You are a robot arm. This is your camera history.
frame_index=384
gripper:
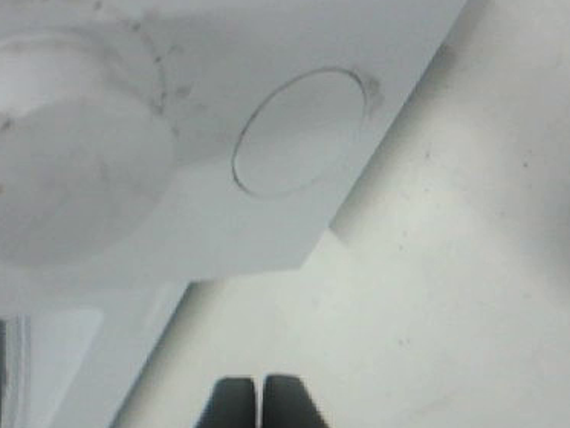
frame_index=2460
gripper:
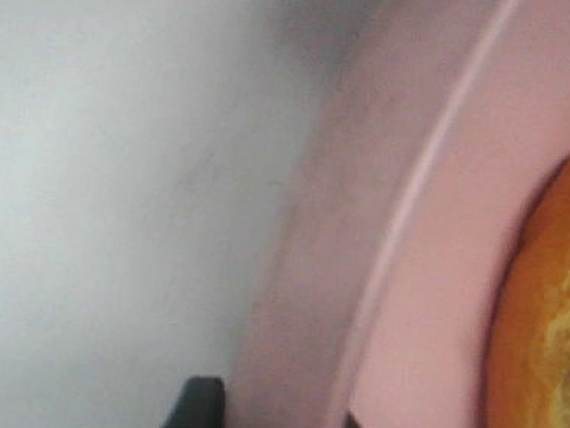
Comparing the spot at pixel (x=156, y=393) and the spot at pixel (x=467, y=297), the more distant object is the spot at pixel (x=156, y=393).
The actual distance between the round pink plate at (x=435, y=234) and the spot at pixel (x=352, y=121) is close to 54mm.
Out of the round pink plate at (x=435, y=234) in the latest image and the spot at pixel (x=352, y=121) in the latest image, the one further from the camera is the round pink plate at (x=435, y=234) in the latest image.
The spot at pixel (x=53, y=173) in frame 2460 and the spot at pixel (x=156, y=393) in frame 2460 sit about 70mm from each other.
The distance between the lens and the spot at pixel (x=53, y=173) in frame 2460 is 183mm.
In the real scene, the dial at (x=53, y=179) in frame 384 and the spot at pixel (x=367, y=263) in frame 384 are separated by 119mm, point to point.
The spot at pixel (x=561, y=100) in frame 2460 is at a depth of 141mm.
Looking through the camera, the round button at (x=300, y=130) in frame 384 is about 167mm away.
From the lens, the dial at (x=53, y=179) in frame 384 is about 115mm away.
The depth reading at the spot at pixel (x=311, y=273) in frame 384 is 233mm.
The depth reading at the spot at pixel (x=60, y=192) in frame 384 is 117mm.
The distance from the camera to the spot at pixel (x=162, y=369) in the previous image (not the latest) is 289mm.
